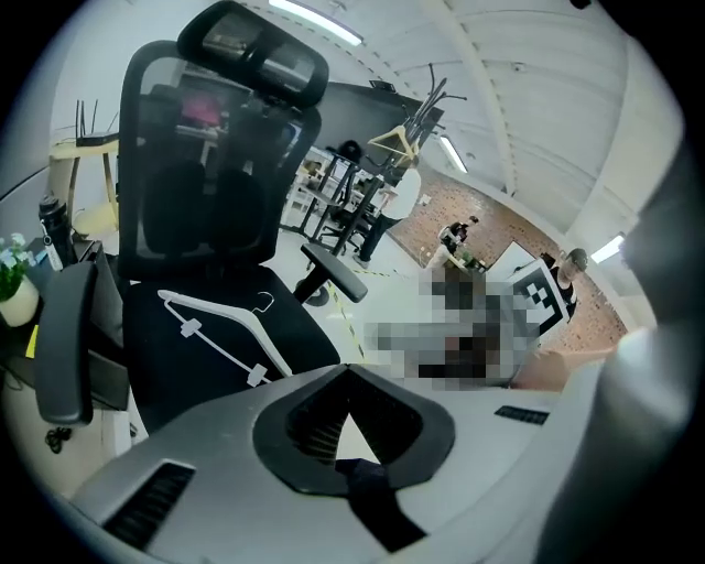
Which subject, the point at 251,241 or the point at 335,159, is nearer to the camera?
the point at 251,241

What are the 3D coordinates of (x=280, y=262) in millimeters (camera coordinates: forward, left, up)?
(1390, 598, 138)

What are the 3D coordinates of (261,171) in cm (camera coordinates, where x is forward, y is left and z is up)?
(36.0, 22.6, 27.8)

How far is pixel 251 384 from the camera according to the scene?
0.940ft

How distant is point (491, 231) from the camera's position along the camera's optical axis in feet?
9.577

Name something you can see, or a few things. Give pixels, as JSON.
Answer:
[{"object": "wooden hanger", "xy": [396, 137]}]

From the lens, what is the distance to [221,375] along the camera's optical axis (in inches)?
10.44

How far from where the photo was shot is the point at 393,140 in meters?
0.753

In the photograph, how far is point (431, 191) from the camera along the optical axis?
400.1cm

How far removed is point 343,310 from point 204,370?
45.15 inches

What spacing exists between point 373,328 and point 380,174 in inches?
45.14

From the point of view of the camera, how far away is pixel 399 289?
2.268 m

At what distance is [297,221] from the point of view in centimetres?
221.9

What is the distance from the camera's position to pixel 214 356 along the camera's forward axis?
0.922 ft

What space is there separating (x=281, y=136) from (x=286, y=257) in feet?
4.088

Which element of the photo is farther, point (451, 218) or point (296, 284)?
point (451, 218)

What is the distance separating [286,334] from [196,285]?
11.30 inches

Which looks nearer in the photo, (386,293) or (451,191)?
(386,293)
